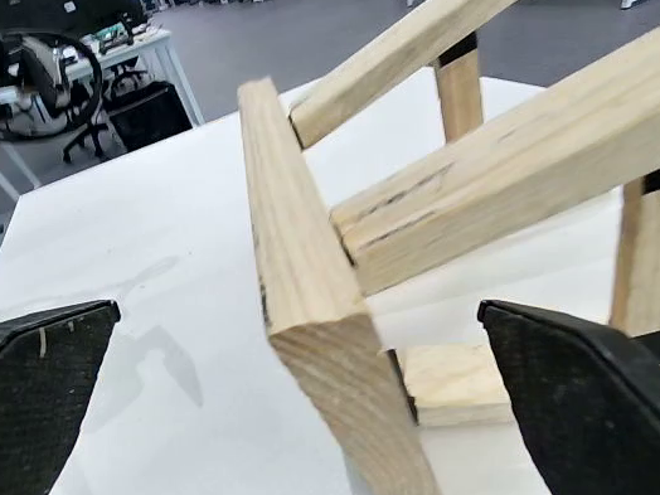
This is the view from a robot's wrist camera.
Prompt: Would you say the surface at (51, 335) or the surface at (147, 343) is farther from the camera? Answer in a sentence.
Response: From the camera's viewpoint, the farther of the surface at (51, 335) and the surface at (147, 343) is the surface at (147, 343).

Prompt: camera to the surface at (561, 427) distance pls
Answer in a sentence.
Response: The surface at (561, 427) has a depth from the camera of 7.0 centimetres.

Prompt: Nearer to camera: the surface at (659, 250), or the surface at (159, 267)? Answer in a sentence.
Response: The surface at (659, 250) and the surface at (159, 267) differ in depth, and the closer of them is the surface at (659, 250).

Prompt: The surface at (14, 484) vs the surface at (189, 372), which is nearer the lens? Answer in a sentence.
Response: Between the surface at (189, 372) and the surface at (14, 484), the nearer to the camera turns out to be the surface at (14, 484).

